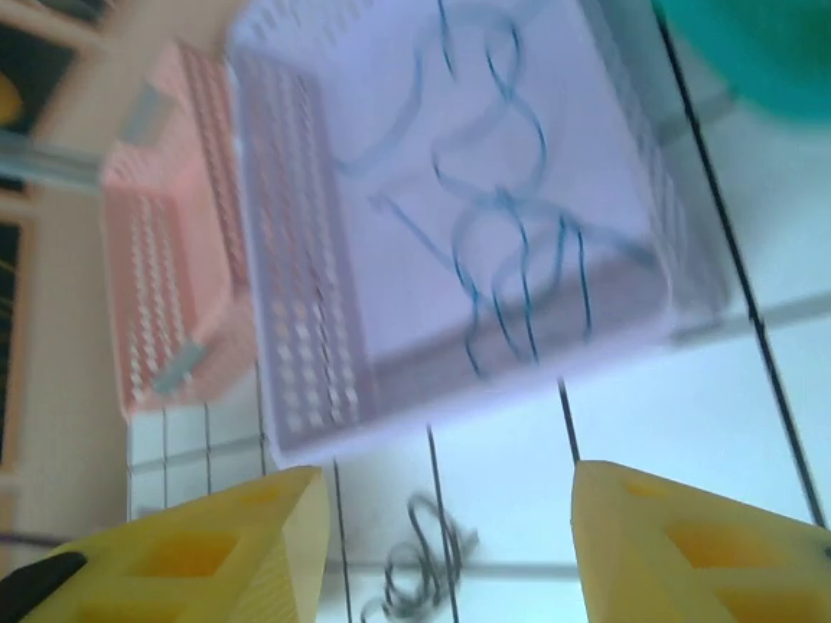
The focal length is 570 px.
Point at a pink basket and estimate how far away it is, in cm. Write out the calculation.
Position in the image: (182, 319)
Endpoints: (157, 64), (190, 403)
Apparent span = √((190 - 157)² + (403 - 64)²) = 341 px
Actual span ≈ 31.9 cm
Depth = focal length · actual span / apparent span = 570 · 31.9 / 341 = 53.3 cm
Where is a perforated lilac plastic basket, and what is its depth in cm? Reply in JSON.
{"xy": [394, 323], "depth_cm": 39.0}
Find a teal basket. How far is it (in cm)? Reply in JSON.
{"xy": [791, 10], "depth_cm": 24.0}
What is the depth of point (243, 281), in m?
0.398
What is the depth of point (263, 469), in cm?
48.4
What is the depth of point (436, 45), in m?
0.393
